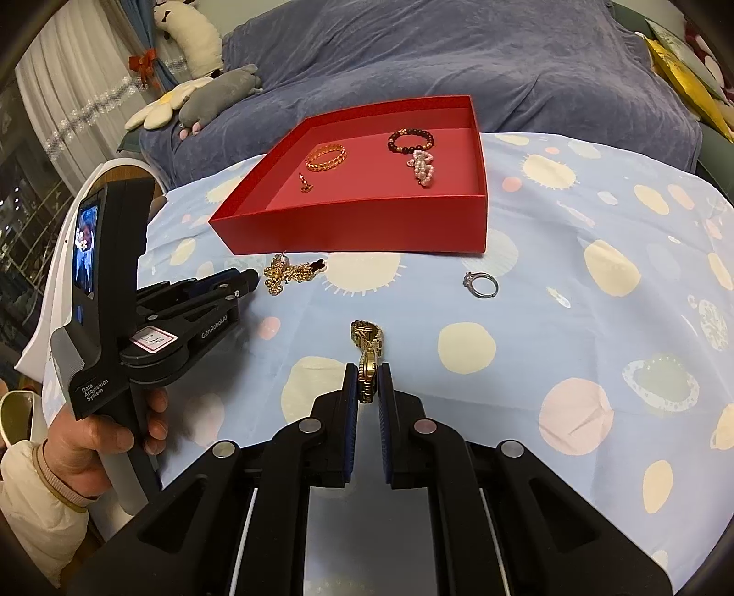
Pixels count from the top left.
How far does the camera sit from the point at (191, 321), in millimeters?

139 millimeters

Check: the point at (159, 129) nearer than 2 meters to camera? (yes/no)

yes

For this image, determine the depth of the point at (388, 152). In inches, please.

12.2 inches

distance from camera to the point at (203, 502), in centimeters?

4.2 centimeters

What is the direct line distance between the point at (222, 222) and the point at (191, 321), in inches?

4.8 inches

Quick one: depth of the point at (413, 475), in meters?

0.062 meters

